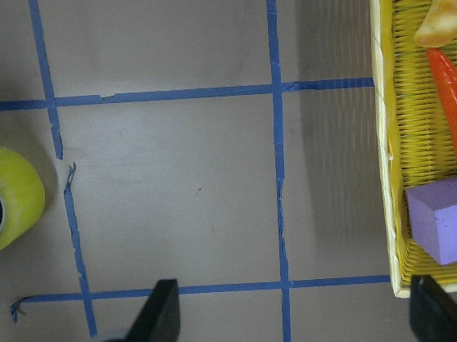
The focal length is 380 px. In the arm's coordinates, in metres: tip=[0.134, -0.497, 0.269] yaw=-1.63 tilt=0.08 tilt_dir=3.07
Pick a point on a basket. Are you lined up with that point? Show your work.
Basket: at (415, 148)
Spot straight below the gripper: (275, 158)
Offset right in the picture: about 0.155 m
Offset up in the picture: about 0.011 m
Picture right, in the arm's axes = (cos(yaw), sin(yaw)) = (cos(-1.63), sin(-1.63)) = (-0.059, -0.998)
Picture up, in the arm's axes = (-sin(yaw), cos(yaw)) = (0.998, -0.059)
Move = offset right * picture right + offset up * picture up = 0.155 * (-0.059, -0.998) + 0.011 * (0.998, -0.059) = (0.002, -0.155) m
Goal = tip + move = (0.134, -0.497) + (0.002, -0.155) = (0.136, -0.652) m
Length of the move = sqrt(0.002^2 + (-0.155)^2) = 0.155 m
Lined up (within 0.02 m)? 0.155 >= 0.02, so no
